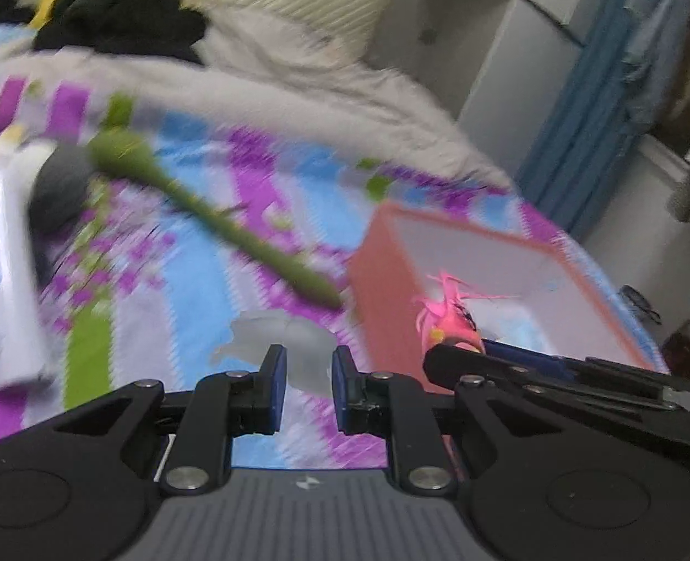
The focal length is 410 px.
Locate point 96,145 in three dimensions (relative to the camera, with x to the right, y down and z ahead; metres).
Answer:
(-0.367, -0.199, 0.507)

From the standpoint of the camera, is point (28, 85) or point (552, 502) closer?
point (552, 502)

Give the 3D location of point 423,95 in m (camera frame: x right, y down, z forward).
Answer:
(0.286, -0.647, 1.332)

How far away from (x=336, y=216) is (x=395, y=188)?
0.641 ft

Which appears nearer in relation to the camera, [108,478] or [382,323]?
[108,478]

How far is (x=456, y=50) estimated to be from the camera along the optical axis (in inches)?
76.75

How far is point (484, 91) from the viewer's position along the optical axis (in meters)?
1.91

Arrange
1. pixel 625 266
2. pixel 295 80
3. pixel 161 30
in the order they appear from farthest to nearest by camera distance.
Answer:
pixel 625 266 → pixel 295 80 → pixel 161 30

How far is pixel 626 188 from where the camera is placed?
6.514 feet

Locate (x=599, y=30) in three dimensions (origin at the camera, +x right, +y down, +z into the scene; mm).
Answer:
(1612, -1483, 1808)

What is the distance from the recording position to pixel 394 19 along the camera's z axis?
6.235 feet

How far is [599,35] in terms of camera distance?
183.0cm

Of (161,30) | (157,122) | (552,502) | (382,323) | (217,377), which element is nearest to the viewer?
(552,502)

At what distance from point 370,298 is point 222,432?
410 mm

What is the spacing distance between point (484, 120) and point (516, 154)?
437mm

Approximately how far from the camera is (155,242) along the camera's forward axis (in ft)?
1.52

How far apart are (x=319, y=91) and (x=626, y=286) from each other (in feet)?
6.39

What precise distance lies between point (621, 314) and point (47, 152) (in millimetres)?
1010

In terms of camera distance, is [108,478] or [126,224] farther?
[126,224]

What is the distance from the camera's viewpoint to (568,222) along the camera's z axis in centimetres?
221.2

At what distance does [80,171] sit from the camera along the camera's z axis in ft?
1.27

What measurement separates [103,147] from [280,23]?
2.617ft

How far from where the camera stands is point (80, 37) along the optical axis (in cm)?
70.0
